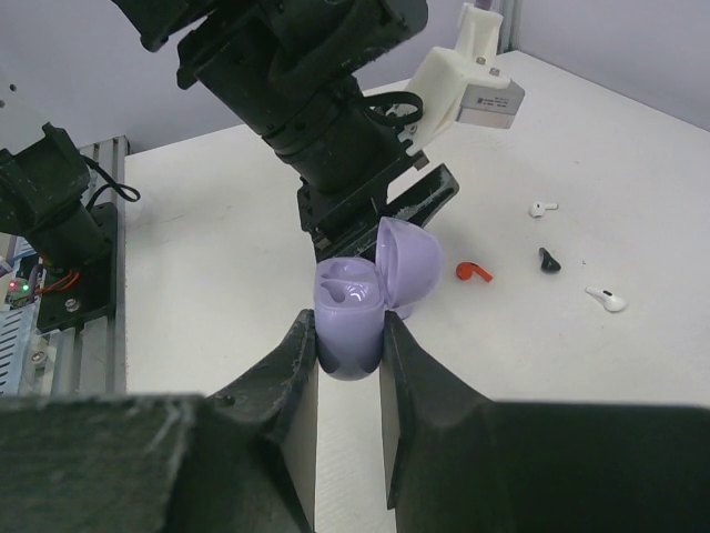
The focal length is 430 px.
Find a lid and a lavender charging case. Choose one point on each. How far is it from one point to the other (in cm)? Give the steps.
Lid: pixel (407, 255), depth: about 11.8 cm
Lavender charging case: pixel (356, 289), depth: about 12.3 cm
Gap across the image: about 1.7 cm
Depth gap = 12.3 - 11.8 = 0.5 cm
Distance = sqrt(gap across the image^2 + depth gap^2) = sqrt(1.7^2 + 0.5^2) = 1.8 cm
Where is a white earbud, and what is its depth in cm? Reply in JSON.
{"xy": [615, 304], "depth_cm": 35.1}
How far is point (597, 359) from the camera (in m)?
0.32
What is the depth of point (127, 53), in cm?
63.1
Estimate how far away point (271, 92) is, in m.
0.22
